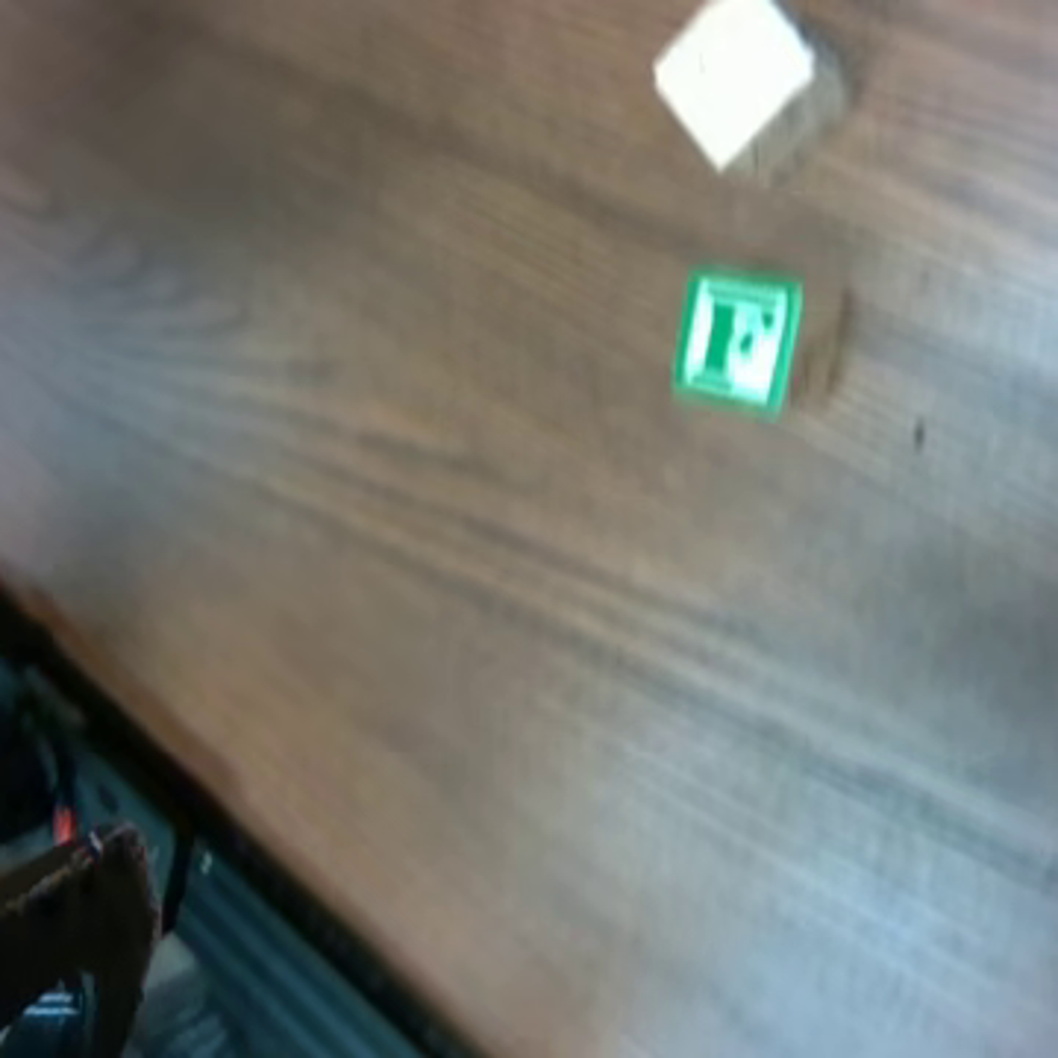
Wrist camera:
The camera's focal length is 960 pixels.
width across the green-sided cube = 2.7 centimeters
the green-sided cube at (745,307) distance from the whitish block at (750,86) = 4.8 centimeters
